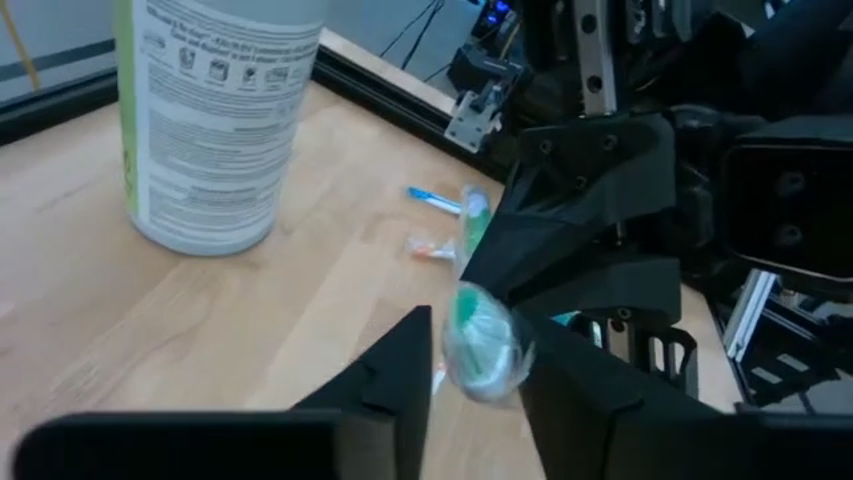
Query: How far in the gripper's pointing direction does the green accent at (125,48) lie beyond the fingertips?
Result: It's 151 millimeters.
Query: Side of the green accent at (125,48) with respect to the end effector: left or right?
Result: Left.
